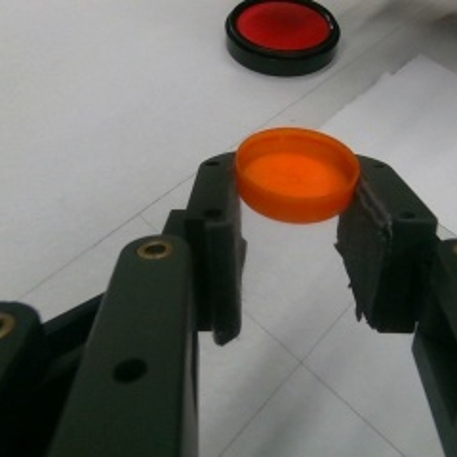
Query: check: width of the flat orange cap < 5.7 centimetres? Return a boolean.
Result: True
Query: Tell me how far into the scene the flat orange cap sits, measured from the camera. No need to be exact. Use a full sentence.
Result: The camera sees the flat orange cap at a depth of 11 centimetres.
